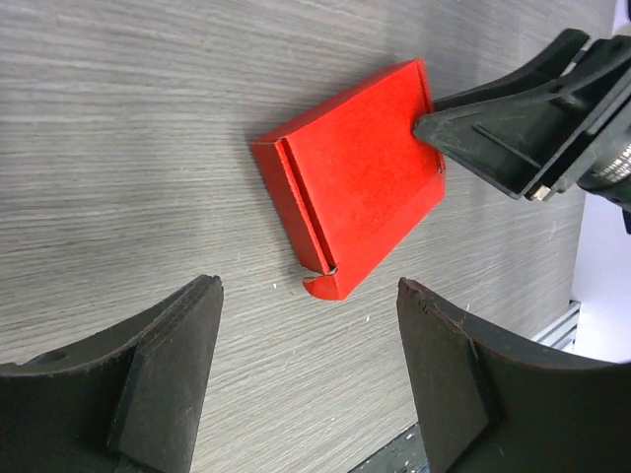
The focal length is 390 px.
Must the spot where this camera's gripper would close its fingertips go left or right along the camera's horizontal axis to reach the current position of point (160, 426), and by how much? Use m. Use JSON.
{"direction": "left", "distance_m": 0.034}

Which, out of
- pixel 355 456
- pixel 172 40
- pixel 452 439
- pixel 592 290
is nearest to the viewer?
pixel 452 439

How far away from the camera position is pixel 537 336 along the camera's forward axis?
1.844 feet

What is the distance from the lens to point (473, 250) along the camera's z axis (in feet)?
1.269

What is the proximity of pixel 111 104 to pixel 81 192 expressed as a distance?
38mm

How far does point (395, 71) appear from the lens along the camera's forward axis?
9.28 inches

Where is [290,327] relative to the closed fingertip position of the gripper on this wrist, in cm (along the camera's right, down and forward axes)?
(-1.3, 3.8, 9.3)

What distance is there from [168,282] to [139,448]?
0.371ft

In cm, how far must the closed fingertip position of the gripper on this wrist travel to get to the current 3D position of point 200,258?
7.2

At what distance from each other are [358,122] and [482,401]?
6.73 inches

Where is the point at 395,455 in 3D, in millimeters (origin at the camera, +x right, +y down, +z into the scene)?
(73, 200, 353)

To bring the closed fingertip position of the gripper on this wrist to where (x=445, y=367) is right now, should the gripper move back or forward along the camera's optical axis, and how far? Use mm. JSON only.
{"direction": "back", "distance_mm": 54}

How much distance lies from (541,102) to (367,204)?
11.8 cm

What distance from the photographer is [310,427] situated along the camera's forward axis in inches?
10.65

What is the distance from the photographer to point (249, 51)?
0.193 m

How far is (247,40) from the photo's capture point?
19.1 cm

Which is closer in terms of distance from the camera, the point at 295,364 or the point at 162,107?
the point at 162,107

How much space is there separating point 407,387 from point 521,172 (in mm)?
209

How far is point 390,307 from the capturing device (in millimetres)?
310

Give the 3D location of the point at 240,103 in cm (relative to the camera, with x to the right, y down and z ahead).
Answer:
(-3.8, -6.8, 19.4)

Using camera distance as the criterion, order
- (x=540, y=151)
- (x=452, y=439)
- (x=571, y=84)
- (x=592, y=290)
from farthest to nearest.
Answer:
(x=592, y=290) > (x=540, y=151) > (x=571, y=84) > (x=452, y=439)

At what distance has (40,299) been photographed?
15.2 centimetres

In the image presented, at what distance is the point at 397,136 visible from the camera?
0.242 m

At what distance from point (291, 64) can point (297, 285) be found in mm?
127

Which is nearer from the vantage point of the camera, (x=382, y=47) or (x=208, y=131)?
(x=208, y=131)

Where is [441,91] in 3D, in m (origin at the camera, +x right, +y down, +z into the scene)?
(0.099, -0.117, 0.305)

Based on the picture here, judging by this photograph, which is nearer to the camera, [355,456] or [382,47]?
[382,47]
